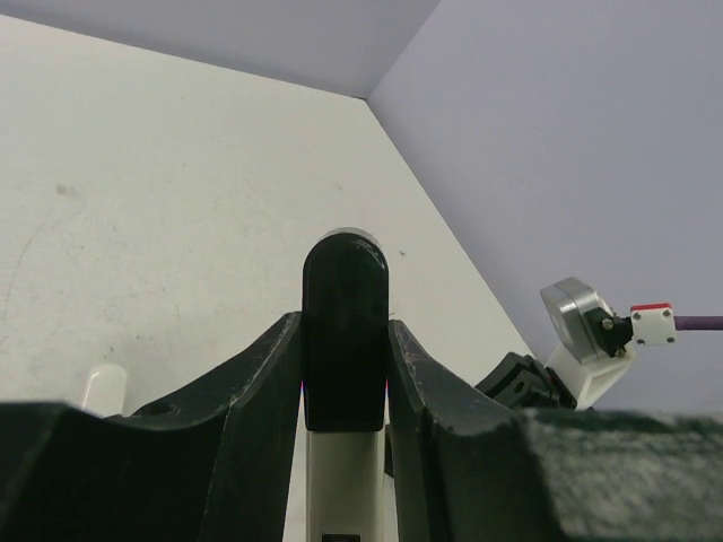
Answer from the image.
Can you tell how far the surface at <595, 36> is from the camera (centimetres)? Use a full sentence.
From the viewpoint of this photo, the surface at <595, 36> is 68.4 centimetres away.
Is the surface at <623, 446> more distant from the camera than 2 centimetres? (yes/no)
Yes
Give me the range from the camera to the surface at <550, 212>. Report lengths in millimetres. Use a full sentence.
The camera sees the surface at <550, 212> at a depth of 765 millimetres.
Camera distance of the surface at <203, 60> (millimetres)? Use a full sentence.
From the viewpoint of this photo, the surface at <203, 60> is 697 millimetres away.
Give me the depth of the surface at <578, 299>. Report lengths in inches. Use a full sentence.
Along the camera's viewing axis, the surface at <578, 299> is 9.7 inches out.
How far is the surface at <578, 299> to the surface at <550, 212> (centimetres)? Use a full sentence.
The vector from the surface at <578, 299> to the surface at <550, 212> has a length of 57.3 centimetres.
